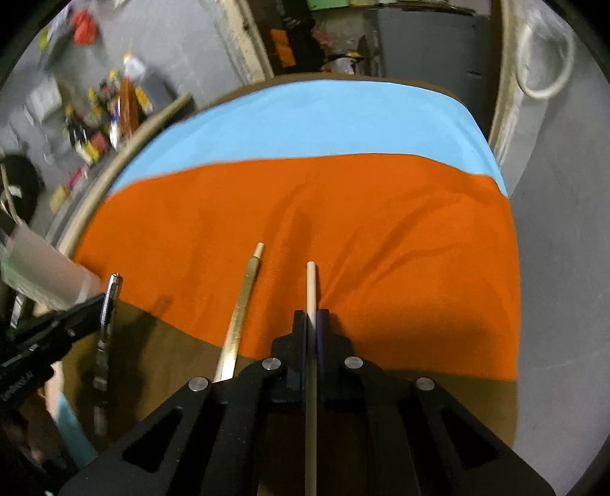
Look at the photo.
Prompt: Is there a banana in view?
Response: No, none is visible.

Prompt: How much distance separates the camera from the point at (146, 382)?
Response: ~11.7 centimetres.

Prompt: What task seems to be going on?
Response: Picking up or moving thin sticks

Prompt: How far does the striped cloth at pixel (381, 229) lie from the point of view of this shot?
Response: ~13.7 centimetres.

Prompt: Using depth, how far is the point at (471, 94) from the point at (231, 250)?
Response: ~111.6 centimetres.

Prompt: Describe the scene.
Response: A black gripper reaches over a surface covered with cloth in bands of light blue, orange and brown. Thin sticks are in view, one of them between the gripper's jaws, and a pale translucent container is at the left edge. Bottles and other clutter are on the grey floor behind.

